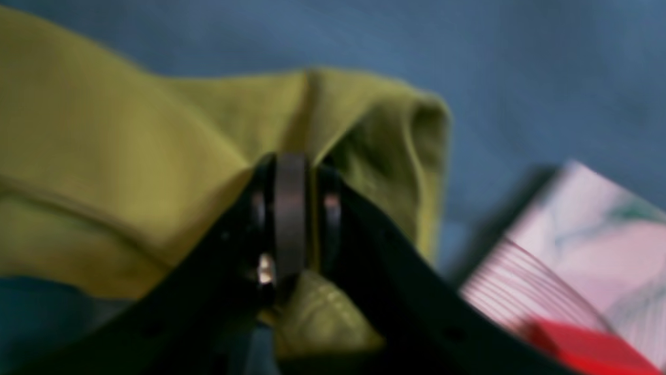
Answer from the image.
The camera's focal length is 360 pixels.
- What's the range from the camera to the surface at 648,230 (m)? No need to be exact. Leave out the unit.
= 0.14
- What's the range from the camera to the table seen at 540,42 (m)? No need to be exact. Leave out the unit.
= 0.14
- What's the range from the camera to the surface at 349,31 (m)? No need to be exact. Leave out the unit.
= 0.16
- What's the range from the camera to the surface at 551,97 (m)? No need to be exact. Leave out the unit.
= 0.14
